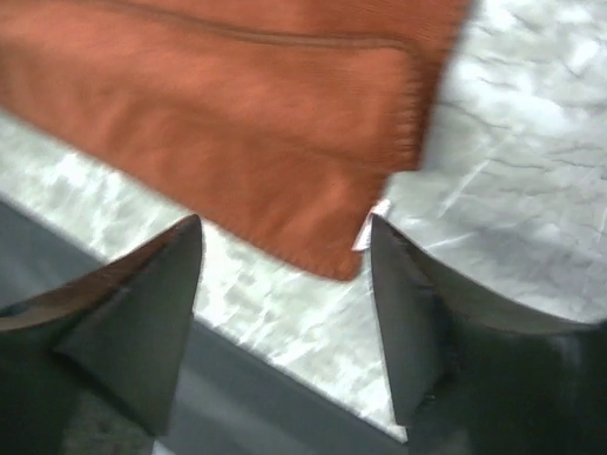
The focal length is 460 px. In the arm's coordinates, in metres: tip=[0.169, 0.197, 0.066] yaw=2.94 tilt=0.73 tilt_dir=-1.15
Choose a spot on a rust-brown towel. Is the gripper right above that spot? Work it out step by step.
Rust-brown towel: at (240, 46)
Spot straight below the gripper: (351, 178)
Gap right in the picture ≈ -0.053 m
Gap up in the picture ≈ 0.054 m
Picture right, in the arm's axes = (cos(yaw), sin(yaw)) = (cos(2.94), sin(2.94)) = (-0.980, 0.200)
Picture up, in the arm's axes = (-sin(yaw), cos(yaw)) = (-0.200, -0.980)
Move = gap right × picture right + gap up × picture up = -0.053 × (-0.980, 0.200) + 0.054 × (-0.200, -0.980) = (0.041, -0.064) m
Goal = tip + move = (0.169, 0.197) + (0.041, -0.064) = (0.210, 0.133) m
Length of the move = √(0.041² + (-0.064)²) = 0.076 m
Lined up (within 0.02 m)? 0.076 ≥ 0.02, so no
